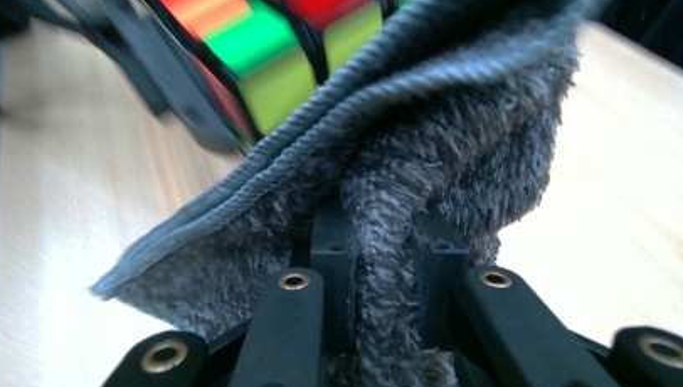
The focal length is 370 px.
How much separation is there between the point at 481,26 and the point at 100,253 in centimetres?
19.6

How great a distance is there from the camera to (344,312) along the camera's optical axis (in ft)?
0.246

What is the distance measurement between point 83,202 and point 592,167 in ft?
1.112

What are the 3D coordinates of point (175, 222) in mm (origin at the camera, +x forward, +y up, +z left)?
(91, -7, 41)

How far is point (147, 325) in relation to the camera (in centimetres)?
16.4

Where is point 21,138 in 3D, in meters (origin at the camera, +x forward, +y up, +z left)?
(0.224, 0.034, 0.198)

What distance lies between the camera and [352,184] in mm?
91

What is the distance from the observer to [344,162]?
9.2 cm

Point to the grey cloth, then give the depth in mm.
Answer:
[456,162], 87 mm

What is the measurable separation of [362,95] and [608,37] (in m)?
0.490

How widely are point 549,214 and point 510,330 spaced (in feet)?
0.688

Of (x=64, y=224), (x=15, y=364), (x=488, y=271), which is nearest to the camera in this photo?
(x=488, y=271)

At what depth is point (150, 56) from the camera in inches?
3.50

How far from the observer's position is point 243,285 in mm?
104

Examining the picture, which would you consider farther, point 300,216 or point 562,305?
point 562,305

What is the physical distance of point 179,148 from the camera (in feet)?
0.769

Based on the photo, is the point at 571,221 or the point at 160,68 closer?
the point at 160,68

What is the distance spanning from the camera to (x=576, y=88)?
1.125 ft
